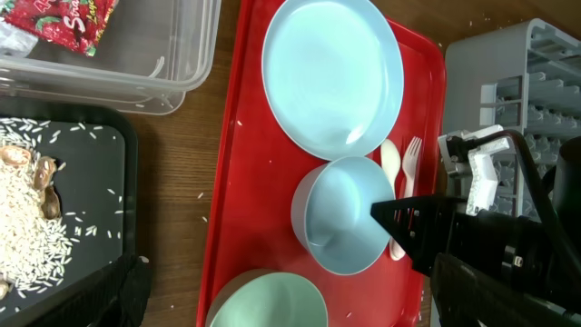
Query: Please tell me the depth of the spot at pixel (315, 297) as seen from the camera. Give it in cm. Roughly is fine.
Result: 29 centimeters
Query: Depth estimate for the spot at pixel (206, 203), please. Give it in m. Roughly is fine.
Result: 0.28 meters
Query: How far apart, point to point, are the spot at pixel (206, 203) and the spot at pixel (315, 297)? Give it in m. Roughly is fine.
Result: 0.14 meters
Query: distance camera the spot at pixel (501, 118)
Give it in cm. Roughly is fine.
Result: 37 centimeters
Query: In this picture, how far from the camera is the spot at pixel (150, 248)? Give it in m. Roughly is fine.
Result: 0.25 meters
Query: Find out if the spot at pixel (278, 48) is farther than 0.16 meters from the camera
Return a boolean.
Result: true
